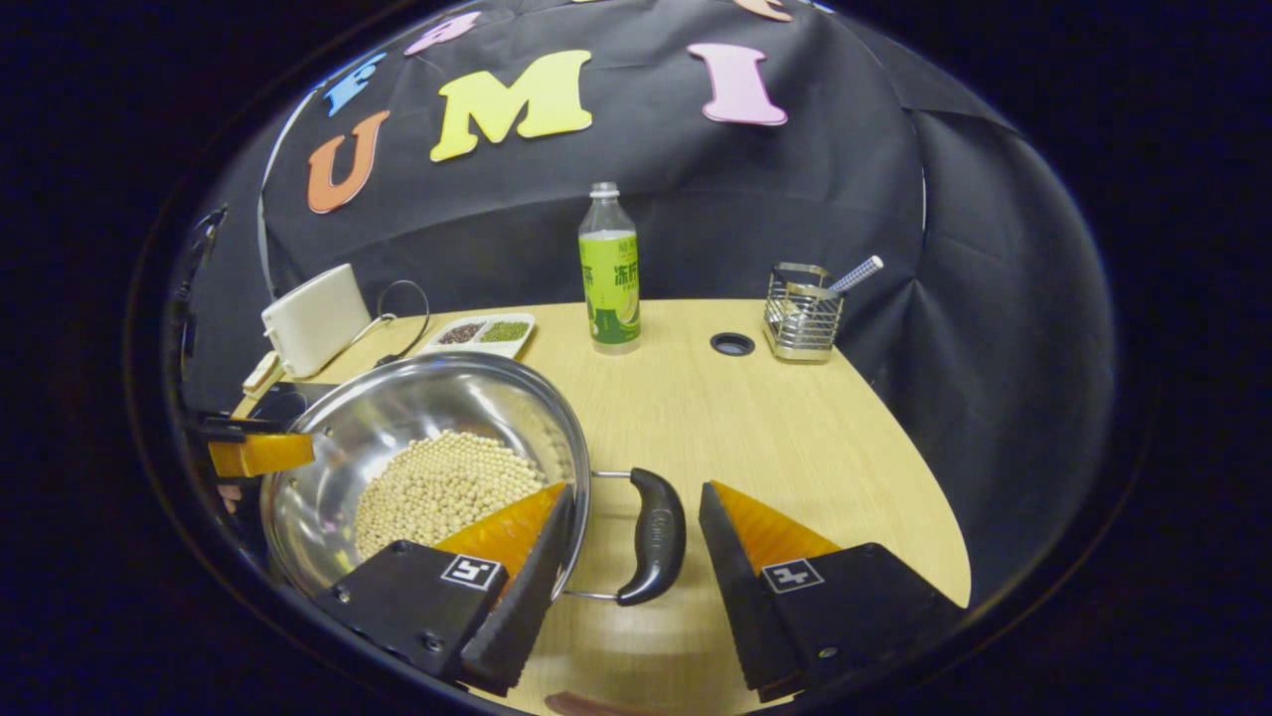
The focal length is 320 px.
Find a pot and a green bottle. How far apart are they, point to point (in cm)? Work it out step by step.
Pot: pixel (457, 391), depth: about 23.4 cm
Green bottle: pixel (607, 232), depth: about 29.3 cm
Gap in the image plane: about 21.3 cm
Depth gap = 29.3 - 23.4 = 5.9 cm
Straight-line distance = sqrt(gap in the image plane^2 + depth gap^2) = sqrt(21.3^2 + 5.9^2) = 22.1 cm
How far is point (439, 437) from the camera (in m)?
0.23
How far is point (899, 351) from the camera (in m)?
0.61
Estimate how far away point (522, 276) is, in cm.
59.5
